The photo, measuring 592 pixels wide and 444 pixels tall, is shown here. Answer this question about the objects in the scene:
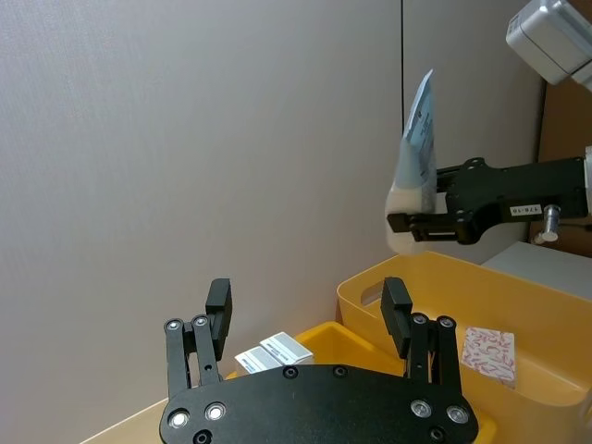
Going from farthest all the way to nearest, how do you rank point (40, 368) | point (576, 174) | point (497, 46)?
point (497, 46) → point (40, 368) → point (576, 174)

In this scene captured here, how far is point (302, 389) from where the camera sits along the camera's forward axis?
0.12 m

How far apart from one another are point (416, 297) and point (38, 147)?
1.867 feet

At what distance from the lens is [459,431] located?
11.1 centimetres

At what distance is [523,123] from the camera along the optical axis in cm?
76.0

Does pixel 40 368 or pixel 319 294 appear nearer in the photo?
pixel 40 368

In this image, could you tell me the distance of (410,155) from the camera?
11.00 inches

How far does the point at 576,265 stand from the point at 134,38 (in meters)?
0.89

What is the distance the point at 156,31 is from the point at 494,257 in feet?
2.58

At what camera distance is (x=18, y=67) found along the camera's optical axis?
273 mm

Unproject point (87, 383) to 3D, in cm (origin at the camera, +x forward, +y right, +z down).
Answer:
(35.4, -20.4, 15.7)

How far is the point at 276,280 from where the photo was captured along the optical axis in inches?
18.33

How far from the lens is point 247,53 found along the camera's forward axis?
0.38 meters

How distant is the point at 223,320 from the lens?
0.546ft

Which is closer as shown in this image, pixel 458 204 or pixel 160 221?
pixel 458 204

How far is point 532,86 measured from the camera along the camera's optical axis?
748mm

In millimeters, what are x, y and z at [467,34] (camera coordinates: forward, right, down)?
(581, 278, -305)

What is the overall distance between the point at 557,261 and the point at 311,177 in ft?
2.14

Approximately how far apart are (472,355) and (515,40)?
1.316 ft

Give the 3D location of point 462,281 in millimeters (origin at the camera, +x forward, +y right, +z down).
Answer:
(562, 260, 90)

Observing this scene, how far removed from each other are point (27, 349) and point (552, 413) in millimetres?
458

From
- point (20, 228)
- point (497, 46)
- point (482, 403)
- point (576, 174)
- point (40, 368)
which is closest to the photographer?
point (576, 174)

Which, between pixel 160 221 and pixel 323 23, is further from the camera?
pixel 323 23
